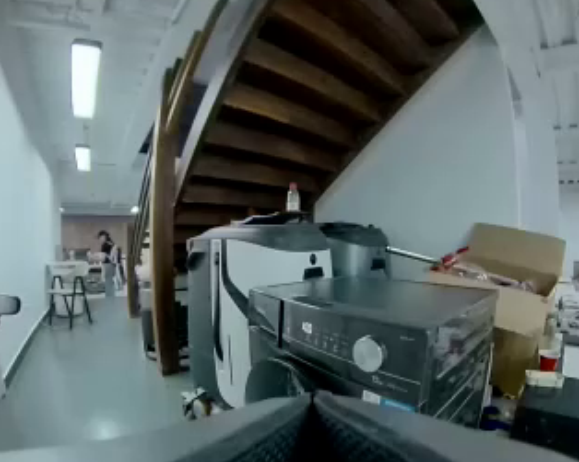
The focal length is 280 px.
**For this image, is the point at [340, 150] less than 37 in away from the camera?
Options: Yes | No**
No

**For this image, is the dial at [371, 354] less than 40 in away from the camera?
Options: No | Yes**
Yes

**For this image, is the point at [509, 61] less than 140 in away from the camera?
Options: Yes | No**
Yes

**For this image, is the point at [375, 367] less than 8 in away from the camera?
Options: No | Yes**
No

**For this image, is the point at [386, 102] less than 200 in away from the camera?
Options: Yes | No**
Yes

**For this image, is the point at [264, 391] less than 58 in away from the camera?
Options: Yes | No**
Yes

